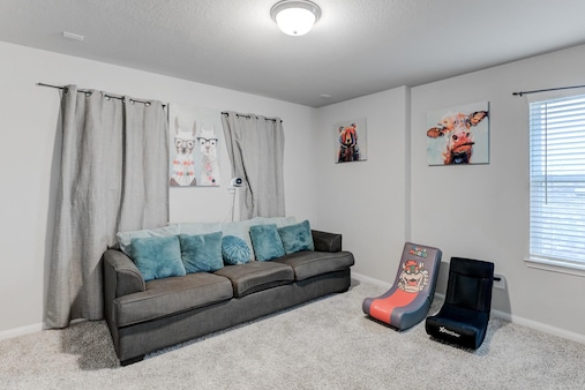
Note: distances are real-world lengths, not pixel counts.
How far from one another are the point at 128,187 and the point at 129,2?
1.79 m

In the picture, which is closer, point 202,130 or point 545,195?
point 545,195

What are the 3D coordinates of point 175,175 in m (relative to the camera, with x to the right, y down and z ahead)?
(-1.32, -0.22, 3.75)

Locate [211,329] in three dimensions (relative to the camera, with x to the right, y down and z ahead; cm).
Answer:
(-69, 115, 291)

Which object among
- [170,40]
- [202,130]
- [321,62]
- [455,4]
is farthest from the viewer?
[202,130]

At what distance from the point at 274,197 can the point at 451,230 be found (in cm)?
224

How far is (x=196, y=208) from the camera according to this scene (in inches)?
156

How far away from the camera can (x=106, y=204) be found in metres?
3.23

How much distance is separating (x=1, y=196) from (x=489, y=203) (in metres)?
4.54

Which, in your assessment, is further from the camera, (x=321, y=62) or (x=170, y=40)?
(x=321, y=62)

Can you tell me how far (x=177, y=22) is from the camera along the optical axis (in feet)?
7.82

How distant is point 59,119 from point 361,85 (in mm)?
3220

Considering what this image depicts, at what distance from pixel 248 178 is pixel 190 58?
5.45 ft

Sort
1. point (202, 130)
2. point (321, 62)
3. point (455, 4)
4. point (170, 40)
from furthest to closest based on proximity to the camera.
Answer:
point (202, 130) > point (321, 62) > point (170, 40) > point (455, 4)

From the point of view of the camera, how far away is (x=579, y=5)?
2089 millimetres

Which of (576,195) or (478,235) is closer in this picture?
(576,195)

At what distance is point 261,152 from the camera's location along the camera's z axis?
444 cm

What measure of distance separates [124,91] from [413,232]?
12.0 feet

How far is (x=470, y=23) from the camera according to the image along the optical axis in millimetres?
2367

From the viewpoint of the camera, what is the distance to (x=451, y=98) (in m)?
3.66

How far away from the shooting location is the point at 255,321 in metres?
3.24

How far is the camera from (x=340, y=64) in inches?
127

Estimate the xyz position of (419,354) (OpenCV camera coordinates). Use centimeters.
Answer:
(99, 124, 262)
